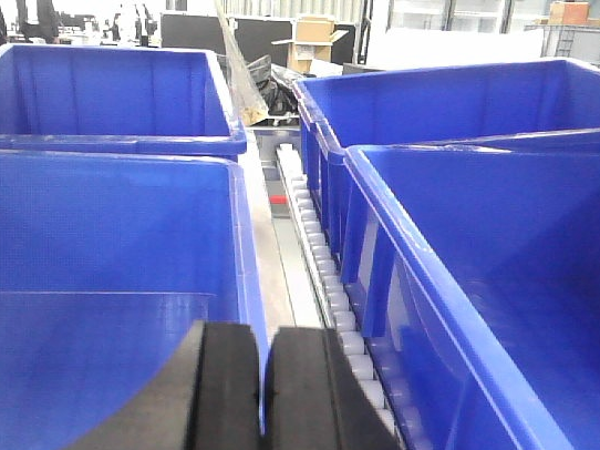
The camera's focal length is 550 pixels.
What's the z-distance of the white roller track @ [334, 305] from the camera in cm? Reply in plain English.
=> The depth at the white roller track @ [334, 305] is 62.9 centimeters.
